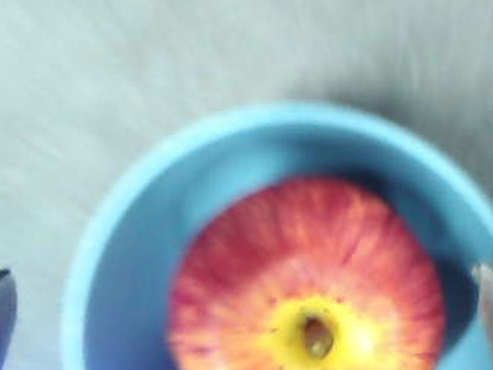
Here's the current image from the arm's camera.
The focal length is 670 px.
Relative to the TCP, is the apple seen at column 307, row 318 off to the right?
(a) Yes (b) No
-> a
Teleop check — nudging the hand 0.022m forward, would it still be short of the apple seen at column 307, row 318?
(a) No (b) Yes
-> b
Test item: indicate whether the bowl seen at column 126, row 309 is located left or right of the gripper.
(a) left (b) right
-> a
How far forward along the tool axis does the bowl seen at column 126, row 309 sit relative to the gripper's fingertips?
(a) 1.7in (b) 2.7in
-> b
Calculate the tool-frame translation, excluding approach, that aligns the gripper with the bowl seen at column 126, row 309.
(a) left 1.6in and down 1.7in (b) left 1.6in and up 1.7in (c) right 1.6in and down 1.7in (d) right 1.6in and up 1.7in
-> a
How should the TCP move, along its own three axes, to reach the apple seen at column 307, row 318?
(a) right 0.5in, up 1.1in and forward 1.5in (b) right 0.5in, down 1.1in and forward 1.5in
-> b
